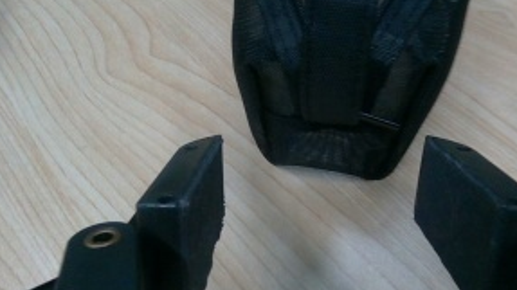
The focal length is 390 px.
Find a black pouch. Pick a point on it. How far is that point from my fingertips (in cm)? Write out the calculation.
Where the fingertips would meet: pixel (313, 172), depth ≈ 11.2 cm
Black pouch: pixel (350, 9), depth ≈ 10.3 cm
Ahead = object depth - fingertip depth = 10.3 - 11.2 = -0.9 cm
Right of the fingertips ≈ 0.9 cm
Down from the fingertips ≈ -4.3 cm
Distance = √(ahead² + right² + down²) = √((-0.9)² + 0.9² + (-4.3)²) = 4.5 cm
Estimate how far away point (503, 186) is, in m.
0.075
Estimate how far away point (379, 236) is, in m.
0.148
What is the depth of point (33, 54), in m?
0.223
